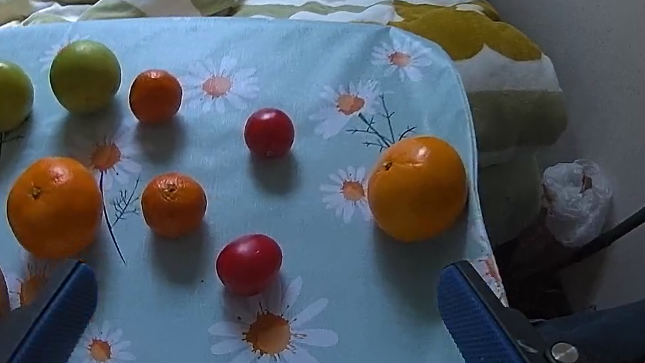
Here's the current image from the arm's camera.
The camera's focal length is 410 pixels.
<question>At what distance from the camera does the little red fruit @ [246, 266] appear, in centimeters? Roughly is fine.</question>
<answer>Approximately 19 cm.</answer>
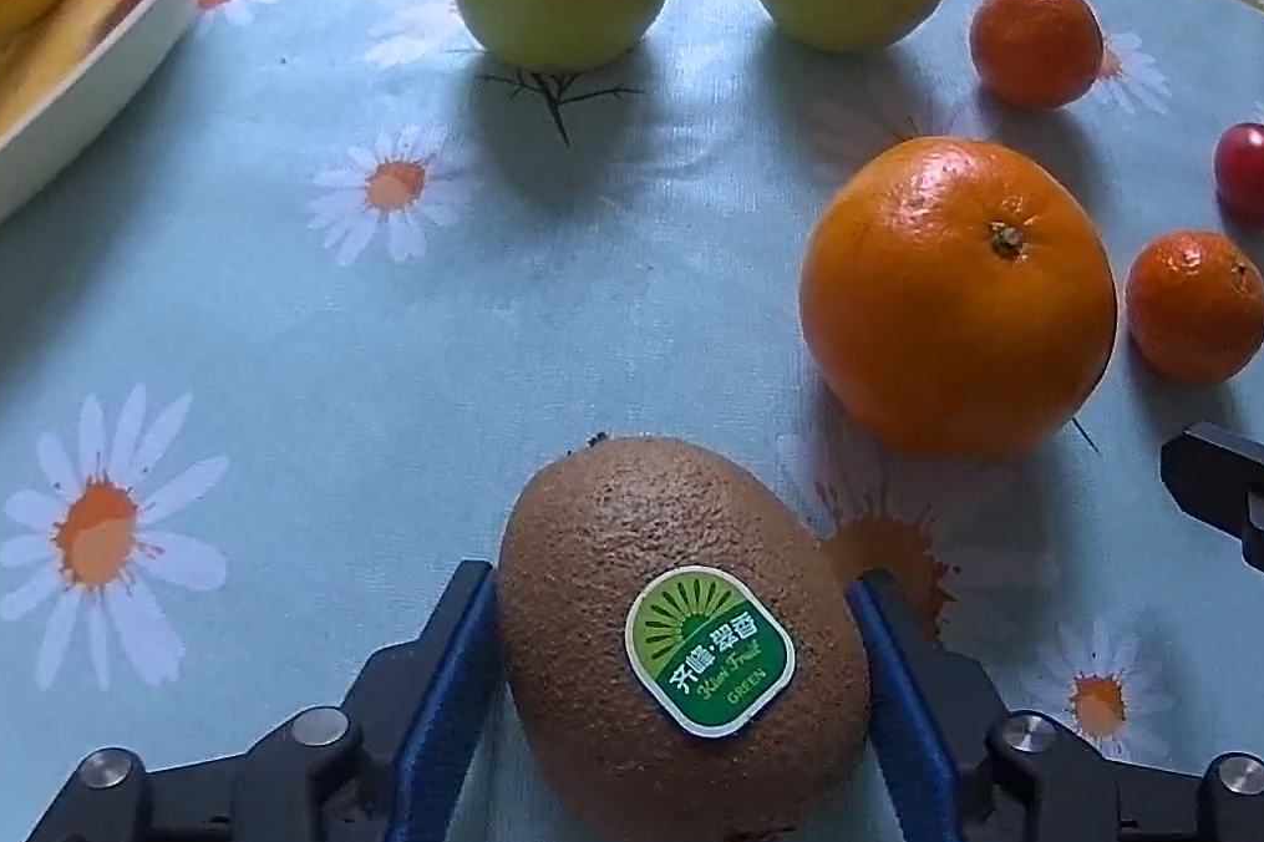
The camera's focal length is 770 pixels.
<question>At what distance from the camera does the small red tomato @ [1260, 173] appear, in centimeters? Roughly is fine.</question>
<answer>Approximately 17 cm.</answer>
